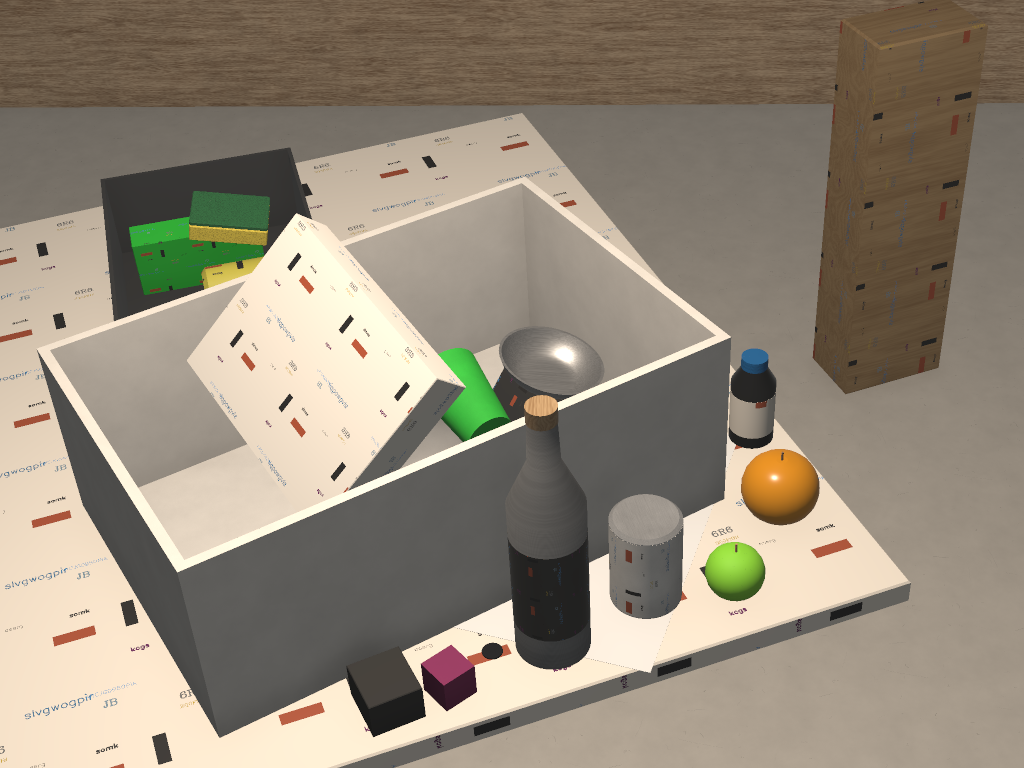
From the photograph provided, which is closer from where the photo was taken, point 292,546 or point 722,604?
point 292,546

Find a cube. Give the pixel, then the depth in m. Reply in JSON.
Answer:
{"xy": [449, 677], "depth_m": 1.472}

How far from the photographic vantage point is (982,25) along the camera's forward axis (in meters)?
2.60

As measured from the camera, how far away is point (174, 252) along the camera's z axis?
2.04 m

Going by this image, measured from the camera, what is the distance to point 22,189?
149.71 inches

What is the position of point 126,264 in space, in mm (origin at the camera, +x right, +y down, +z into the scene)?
(-534, -166, 2146)

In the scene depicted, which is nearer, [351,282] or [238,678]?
[238,678]

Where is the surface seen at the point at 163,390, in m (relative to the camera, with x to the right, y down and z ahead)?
(-0.386, 0.007, 1.718)

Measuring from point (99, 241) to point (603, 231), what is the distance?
2.348 ft

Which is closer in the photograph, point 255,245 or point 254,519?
point 254,519

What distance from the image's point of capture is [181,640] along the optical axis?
1464 mm

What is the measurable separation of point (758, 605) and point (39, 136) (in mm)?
2983

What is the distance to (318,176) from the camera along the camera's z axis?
2319 mm

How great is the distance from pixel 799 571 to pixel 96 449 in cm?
72.2

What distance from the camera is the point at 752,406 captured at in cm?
173.3

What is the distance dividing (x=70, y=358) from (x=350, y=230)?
25.03 inches

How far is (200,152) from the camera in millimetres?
3905

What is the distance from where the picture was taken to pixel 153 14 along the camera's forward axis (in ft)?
12.97
